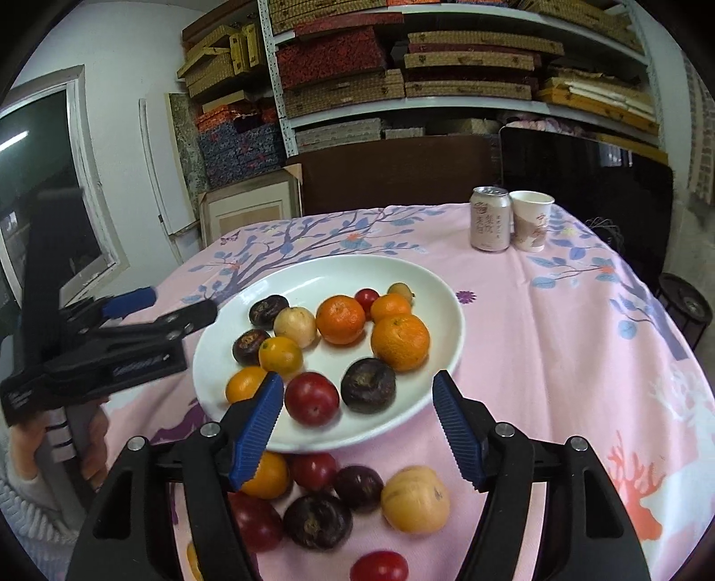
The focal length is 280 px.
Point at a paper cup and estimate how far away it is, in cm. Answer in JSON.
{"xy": [530, 206], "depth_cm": 32.1}
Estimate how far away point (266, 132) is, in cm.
113.3
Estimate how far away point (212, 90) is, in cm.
101.7
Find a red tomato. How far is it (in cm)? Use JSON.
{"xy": [313, 473], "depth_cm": 14.4}
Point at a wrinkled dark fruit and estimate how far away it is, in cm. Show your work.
Pixel: (368, 380)
Edges: (340, 385), (395, 385)
Apparent span = 395 - 340 = 55 px
Physical span ≈ 3.9 cm
Distance = focal length × physical span / apparent span = 280 × 3.9 / 55 = 19.9 cm
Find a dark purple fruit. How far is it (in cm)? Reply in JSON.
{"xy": [358, 487], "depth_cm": 13.3}
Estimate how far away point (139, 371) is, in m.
0.103
